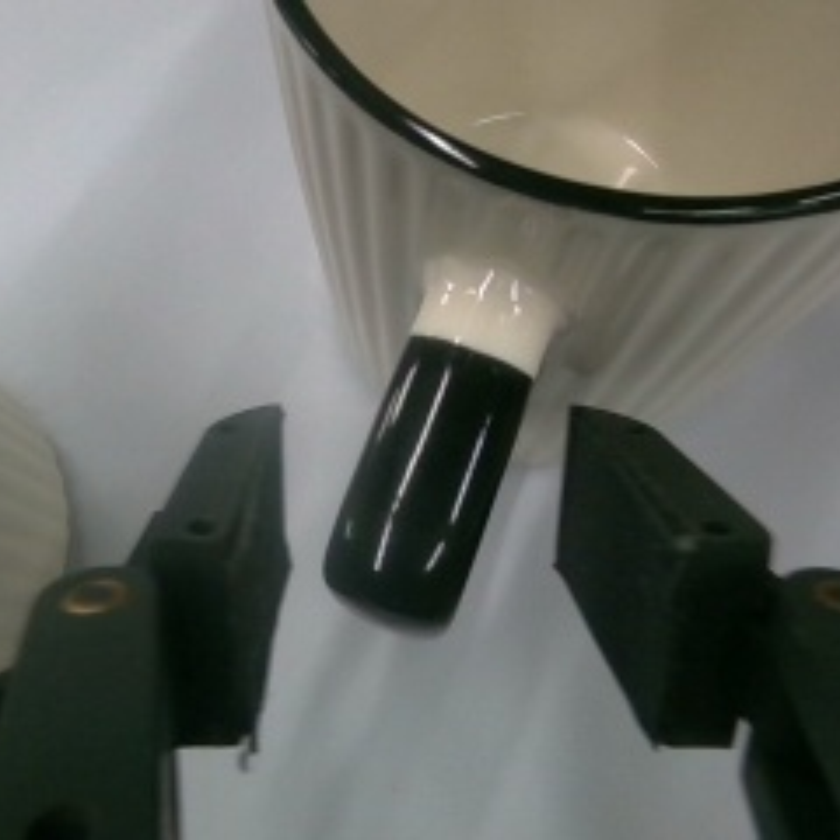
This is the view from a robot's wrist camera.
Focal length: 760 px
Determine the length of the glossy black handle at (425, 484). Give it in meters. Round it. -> 0.03 meters
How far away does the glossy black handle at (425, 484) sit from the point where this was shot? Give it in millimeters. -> 76 millimeters
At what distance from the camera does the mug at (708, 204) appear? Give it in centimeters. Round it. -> 6 centimeters
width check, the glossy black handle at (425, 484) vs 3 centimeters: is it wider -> nope
